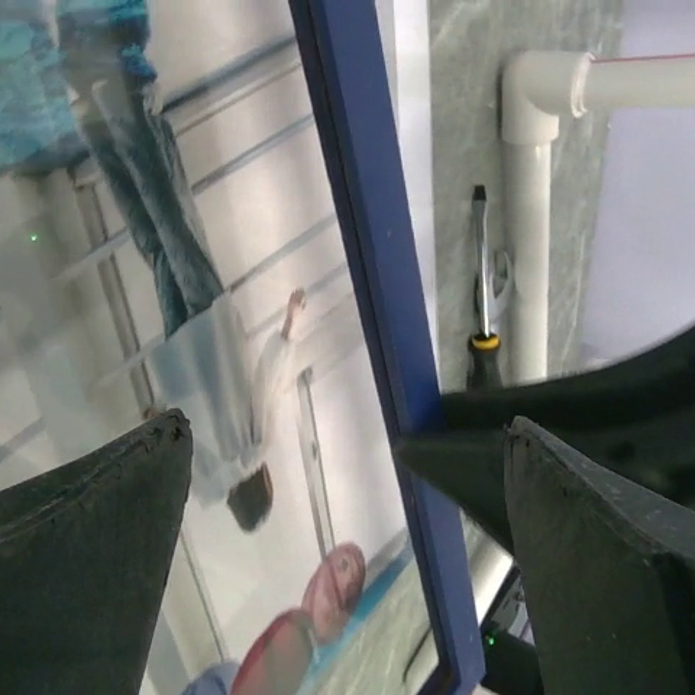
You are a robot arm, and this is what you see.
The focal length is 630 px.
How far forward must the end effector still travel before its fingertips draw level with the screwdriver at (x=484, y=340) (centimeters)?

Around 18.1 centimeters forward.

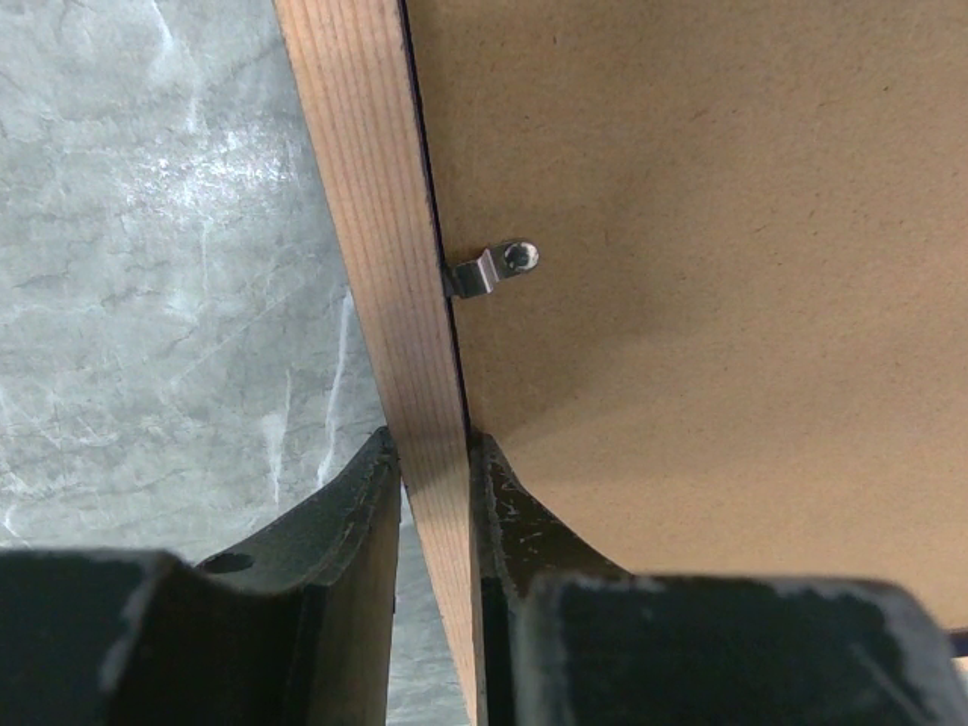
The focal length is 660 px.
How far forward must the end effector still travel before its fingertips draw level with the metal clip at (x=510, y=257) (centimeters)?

Around 1.2 centimeters forward.

